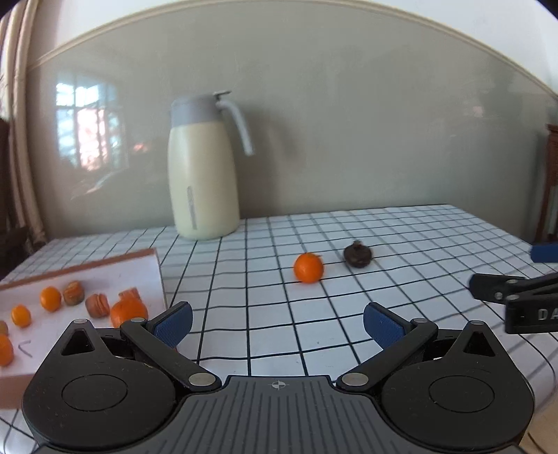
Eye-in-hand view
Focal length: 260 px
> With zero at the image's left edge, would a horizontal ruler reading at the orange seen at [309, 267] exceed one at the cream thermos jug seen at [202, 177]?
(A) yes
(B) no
A
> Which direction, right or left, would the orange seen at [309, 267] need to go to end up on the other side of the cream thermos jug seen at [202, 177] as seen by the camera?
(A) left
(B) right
A
